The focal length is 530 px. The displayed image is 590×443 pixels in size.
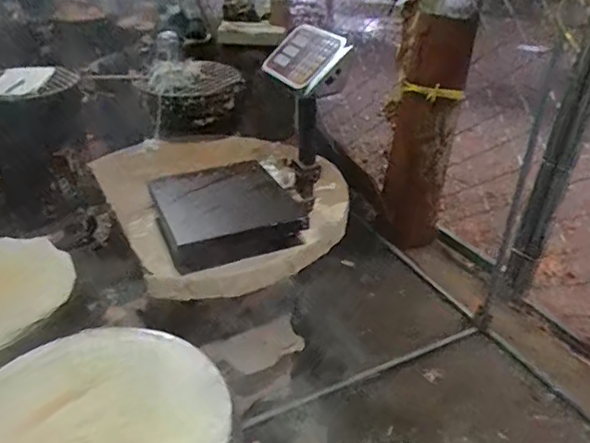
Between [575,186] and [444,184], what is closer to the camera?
[575,186]

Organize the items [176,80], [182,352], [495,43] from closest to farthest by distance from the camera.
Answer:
1. [182,352]
2. [176,80]
3. [495,43]

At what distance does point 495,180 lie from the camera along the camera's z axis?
2.683 m

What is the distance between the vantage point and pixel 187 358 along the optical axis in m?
0.843

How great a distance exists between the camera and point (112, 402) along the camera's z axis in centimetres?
77.1

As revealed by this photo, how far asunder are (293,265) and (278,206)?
15.5 cm

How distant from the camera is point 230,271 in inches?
47.25

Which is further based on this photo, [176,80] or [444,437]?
[176,80]

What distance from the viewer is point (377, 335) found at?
2247 mm

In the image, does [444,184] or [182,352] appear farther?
[444,184]

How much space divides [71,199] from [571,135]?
2093 mm

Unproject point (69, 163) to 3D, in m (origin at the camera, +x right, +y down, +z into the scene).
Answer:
(-1.033, -0.264, 2.417)

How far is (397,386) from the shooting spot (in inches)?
72.34

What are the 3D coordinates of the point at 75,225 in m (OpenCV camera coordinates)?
(-1.016, 0.019, 2.449)

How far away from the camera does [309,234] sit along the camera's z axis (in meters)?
1.303

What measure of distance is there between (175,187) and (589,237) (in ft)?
5.978

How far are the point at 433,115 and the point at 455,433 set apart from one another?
1.433 meters

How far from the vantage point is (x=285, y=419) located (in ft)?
5.756

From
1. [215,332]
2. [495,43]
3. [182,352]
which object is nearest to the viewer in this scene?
[182,352]

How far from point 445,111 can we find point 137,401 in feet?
7.222

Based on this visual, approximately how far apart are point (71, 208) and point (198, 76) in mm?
798

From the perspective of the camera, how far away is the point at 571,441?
1.730m

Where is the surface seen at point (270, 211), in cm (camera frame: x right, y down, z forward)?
(-6.1, -2.5, 133.4)
